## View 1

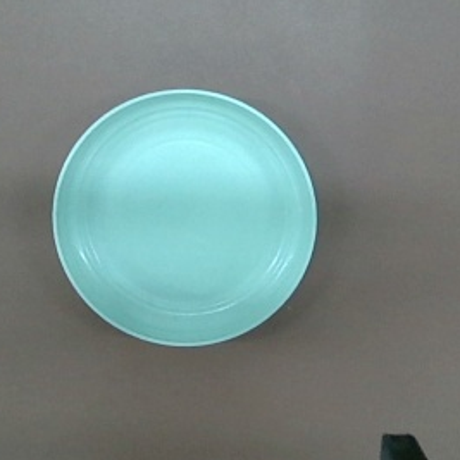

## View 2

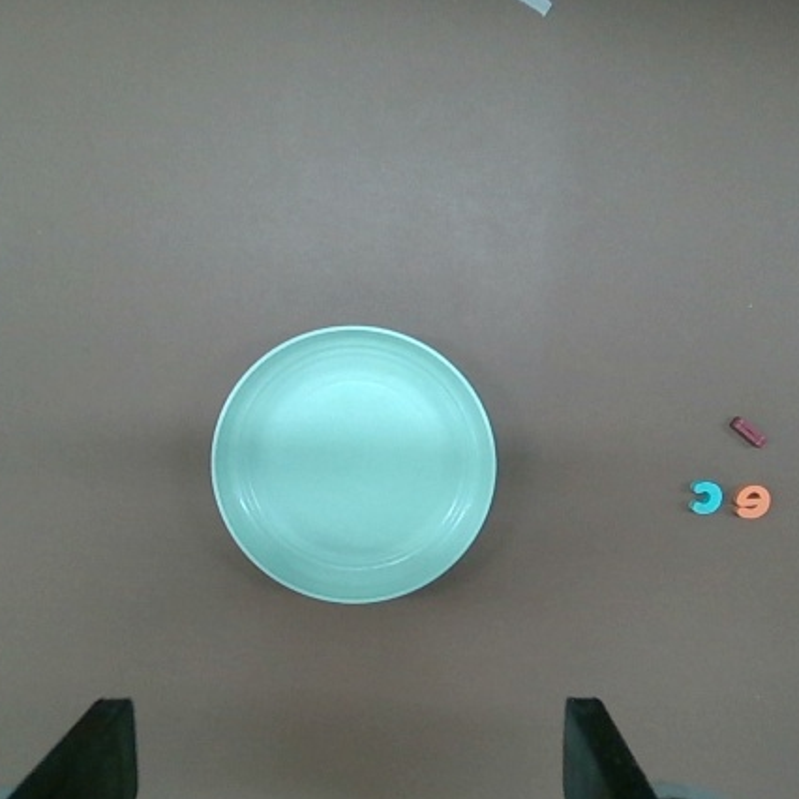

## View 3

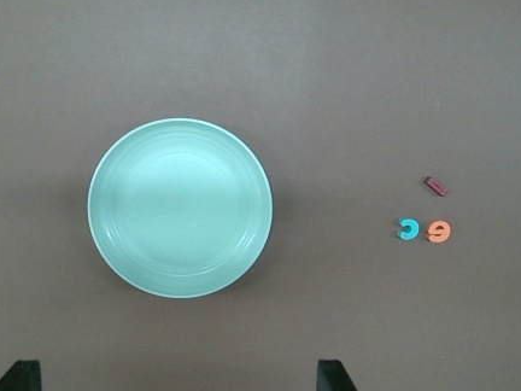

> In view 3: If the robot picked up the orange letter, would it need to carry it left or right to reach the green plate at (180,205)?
left
